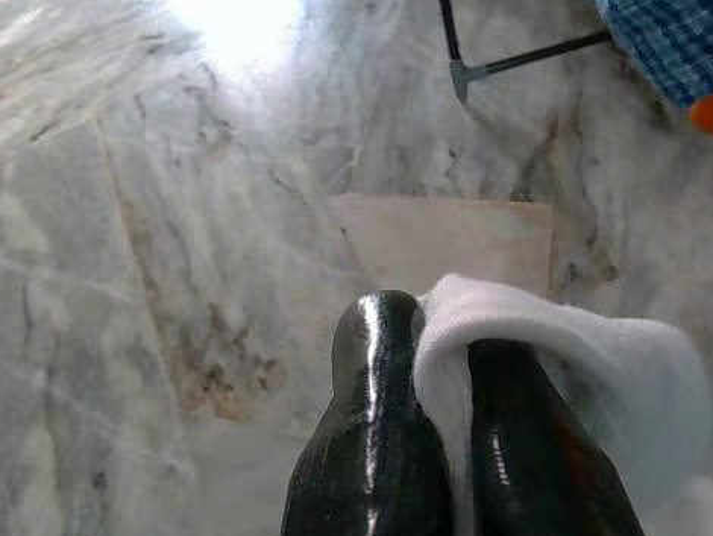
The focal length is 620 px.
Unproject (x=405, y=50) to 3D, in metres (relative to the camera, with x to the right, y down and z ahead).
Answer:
(0.087, -0.378, 1.083)

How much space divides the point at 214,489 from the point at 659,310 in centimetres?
58.6

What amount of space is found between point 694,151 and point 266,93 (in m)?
0.695

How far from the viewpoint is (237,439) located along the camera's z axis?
0.764 metres

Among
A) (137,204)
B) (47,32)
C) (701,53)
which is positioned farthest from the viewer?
(47,32)

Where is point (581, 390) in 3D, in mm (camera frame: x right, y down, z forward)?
(28, 15, 75)

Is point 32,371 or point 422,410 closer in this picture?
point 422,410

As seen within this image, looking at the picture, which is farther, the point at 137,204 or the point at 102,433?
the point at 137,204

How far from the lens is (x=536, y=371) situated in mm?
66

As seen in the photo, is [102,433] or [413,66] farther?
[413,66]

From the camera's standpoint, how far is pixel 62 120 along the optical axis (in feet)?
3.814

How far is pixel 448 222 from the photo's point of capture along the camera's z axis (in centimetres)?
87.0

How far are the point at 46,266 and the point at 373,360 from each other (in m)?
1.022

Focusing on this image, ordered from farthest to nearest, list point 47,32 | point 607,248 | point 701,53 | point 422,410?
point 47,32 > point 607,248 > point 701,53 > point 422,410

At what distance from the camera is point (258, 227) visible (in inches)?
36.71

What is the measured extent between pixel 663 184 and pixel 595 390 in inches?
34.22

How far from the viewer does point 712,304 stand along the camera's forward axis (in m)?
0.738

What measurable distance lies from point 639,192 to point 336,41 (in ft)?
1.983

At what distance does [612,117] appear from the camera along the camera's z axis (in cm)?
91.2

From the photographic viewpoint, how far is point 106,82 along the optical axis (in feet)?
3.941

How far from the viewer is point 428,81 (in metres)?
1.029

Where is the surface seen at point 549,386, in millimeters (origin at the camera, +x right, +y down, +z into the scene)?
(21, 13, 65)

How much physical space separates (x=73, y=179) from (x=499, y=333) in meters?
1.123
